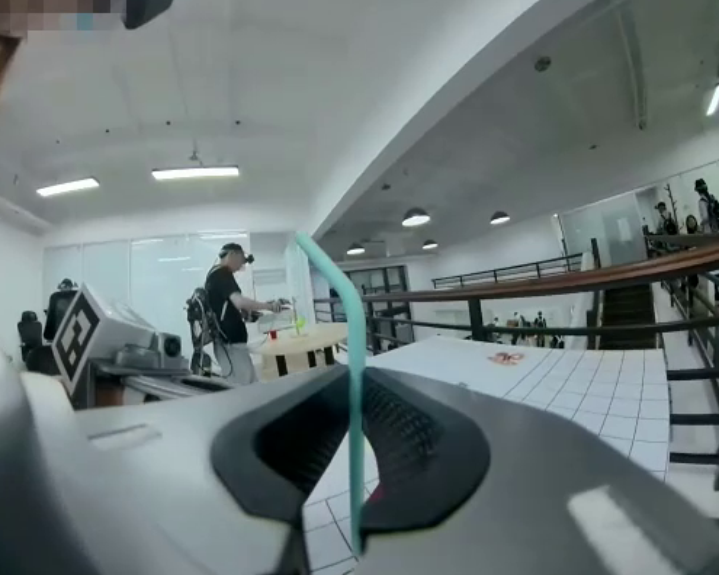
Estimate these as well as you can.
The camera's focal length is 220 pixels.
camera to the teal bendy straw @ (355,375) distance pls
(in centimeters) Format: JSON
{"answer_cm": 11}
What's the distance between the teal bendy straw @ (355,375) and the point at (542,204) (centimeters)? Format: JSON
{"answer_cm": 633}
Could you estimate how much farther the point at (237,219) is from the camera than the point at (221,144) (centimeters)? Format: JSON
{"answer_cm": 72}
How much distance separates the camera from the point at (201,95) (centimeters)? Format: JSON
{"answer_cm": 178}
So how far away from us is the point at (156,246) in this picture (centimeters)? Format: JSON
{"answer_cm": 291}
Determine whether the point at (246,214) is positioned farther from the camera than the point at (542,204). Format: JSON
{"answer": false}
